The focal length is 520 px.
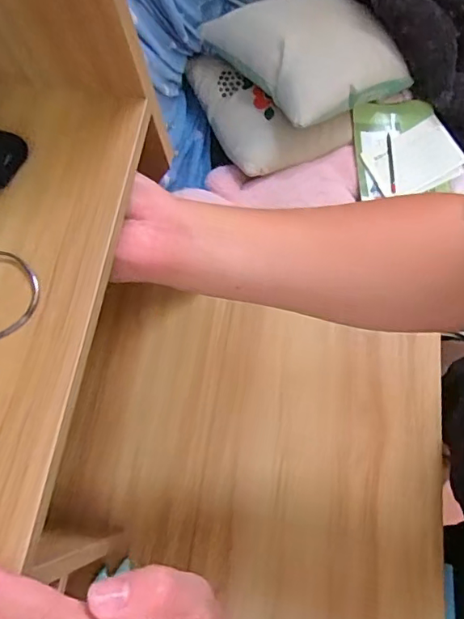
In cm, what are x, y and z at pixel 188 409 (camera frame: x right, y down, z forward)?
(-5.3, 12.5, 70.5)

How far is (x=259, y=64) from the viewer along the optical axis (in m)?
0.951

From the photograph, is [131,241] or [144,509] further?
[144,509]

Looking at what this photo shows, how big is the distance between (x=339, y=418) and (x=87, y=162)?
18.43 inches

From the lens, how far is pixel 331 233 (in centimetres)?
37.4

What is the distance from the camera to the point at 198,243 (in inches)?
14.75

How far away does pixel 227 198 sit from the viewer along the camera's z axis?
3.281ft

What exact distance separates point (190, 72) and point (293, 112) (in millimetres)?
306

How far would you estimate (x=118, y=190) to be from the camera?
1.163 ft

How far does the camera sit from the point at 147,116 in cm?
37.3

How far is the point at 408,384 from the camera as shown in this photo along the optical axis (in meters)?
0.657

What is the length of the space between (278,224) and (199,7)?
921 millimetres

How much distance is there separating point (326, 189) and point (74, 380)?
0.809 m

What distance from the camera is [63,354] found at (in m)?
0.329

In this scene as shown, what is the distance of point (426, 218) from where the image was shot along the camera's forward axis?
1.164 ft

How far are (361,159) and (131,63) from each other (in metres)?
0.813

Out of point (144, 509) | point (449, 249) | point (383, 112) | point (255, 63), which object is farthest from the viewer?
point (383, 112)

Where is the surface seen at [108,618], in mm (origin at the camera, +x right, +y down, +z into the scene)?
(-57, 144, 278)

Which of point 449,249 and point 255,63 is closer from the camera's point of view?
point 449,249

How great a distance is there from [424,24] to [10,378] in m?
1.078

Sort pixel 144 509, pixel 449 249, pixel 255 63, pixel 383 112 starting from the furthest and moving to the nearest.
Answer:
1. pixel 383 112
2. pixel 255 63
3. pixel 144 509
4. pixel 449 249

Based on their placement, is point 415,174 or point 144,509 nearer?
point 144,509

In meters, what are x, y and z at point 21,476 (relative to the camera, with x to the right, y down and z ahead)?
(-0.110, 0.086, 0.305)
